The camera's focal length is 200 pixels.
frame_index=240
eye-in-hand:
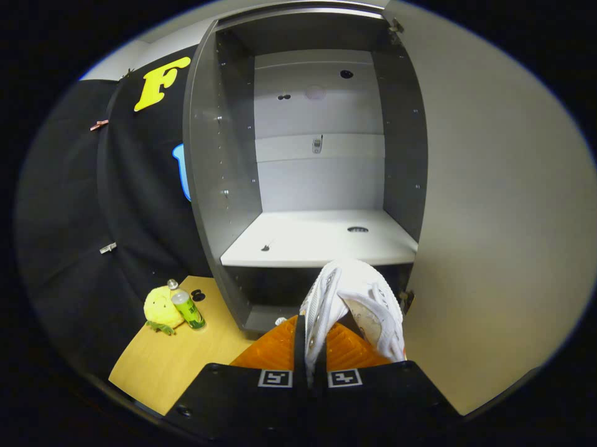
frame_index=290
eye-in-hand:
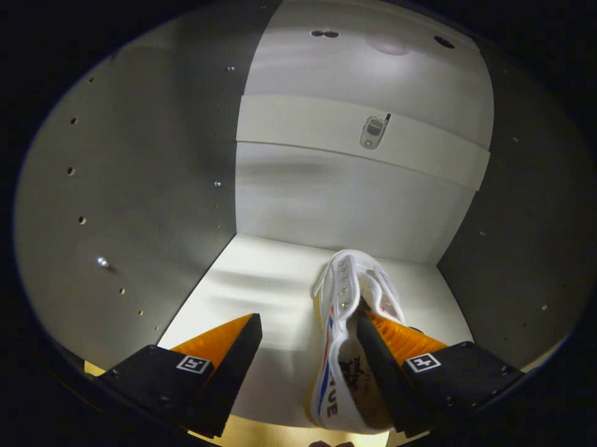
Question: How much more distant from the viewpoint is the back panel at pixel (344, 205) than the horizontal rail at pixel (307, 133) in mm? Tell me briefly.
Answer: Roughly 41 millimetres farther from the camera.

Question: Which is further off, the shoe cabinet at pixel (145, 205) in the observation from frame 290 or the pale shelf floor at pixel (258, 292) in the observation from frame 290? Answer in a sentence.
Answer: It's the pale shelf floor.

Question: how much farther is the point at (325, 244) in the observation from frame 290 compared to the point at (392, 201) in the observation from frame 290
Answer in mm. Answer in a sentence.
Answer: The point at (325, 244) in the observation from frame 290 sits 48 millimetres further back.

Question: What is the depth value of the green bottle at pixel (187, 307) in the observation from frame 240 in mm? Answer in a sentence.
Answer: That's 424 millimetres.

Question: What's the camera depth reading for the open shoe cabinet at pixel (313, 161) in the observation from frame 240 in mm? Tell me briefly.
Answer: Maybe 474 millimetres.

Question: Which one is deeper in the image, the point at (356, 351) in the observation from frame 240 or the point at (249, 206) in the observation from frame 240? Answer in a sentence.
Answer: The point at (249, 206) in the observation from frame 240 is the farther one.

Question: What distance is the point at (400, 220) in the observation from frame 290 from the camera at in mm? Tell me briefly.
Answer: Estimated at 255 millimetres.

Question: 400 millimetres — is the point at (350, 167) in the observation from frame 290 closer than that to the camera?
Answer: Yes.

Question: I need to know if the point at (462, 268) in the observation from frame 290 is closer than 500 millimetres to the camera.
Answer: Yes.

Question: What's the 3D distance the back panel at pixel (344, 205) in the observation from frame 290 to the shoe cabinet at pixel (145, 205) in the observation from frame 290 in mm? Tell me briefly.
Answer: Estimated: 220 millimetres.

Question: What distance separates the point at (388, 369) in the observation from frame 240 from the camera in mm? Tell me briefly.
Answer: Around 58 millimetres.

